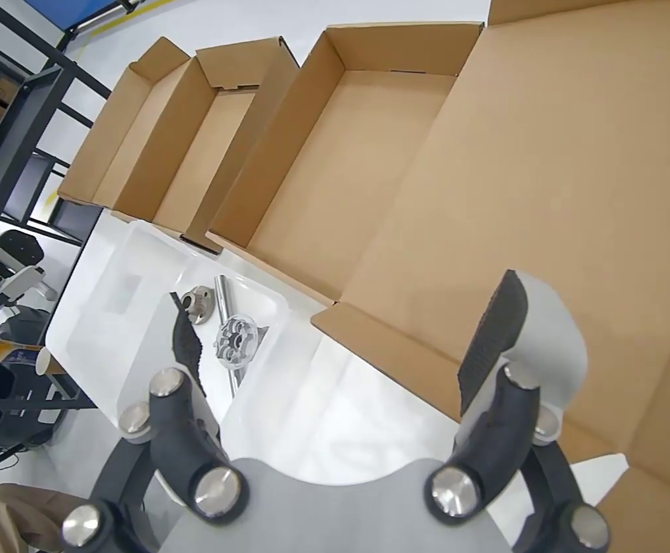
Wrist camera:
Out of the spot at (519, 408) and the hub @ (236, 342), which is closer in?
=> The spot at (519, 408).
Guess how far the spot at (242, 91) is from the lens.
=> Roughly 54.0cm.
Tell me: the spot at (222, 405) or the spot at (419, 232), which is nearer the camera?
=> The spot at (419, 232).
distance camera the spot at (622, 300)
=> Roughly 15.6cm.
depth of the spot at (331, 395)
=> Roughly 33.0cm.
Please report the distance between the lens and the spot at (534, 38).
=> Roughly 24.5cm.
